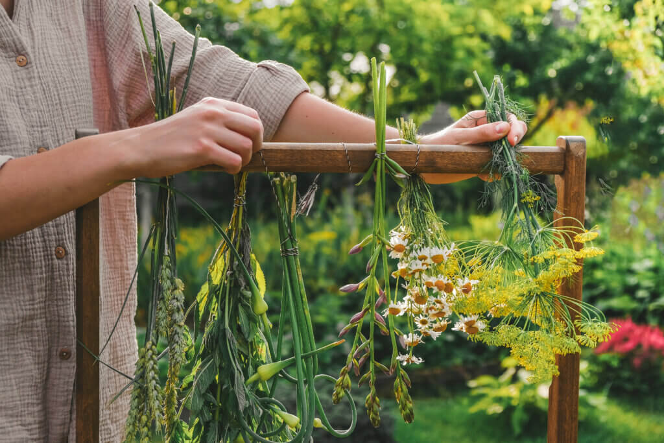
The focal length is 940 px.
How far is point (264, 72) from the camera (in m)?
1.23
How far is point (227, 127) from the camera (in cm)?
104.9
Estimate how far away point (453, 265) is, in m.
1.13
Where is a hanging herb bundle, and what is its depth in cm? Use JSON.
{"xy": [372, 284], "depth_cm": 111.6}
